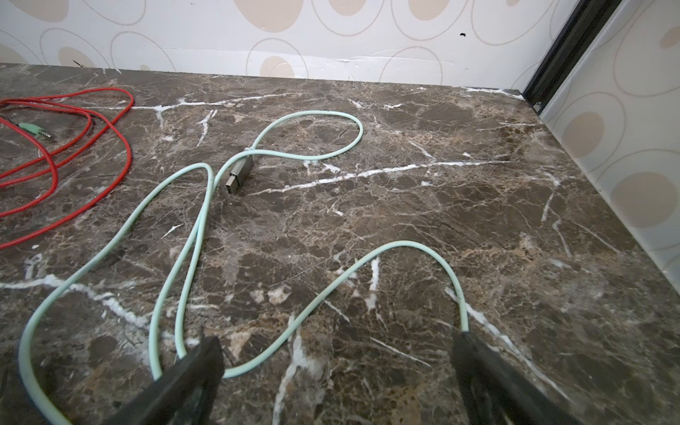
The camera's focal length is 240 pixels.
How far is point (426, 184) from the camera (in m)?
0.240
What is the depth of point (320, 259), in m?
0.188
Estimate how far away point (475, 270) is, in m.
0.186
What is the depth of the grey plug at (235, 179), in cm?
22.3
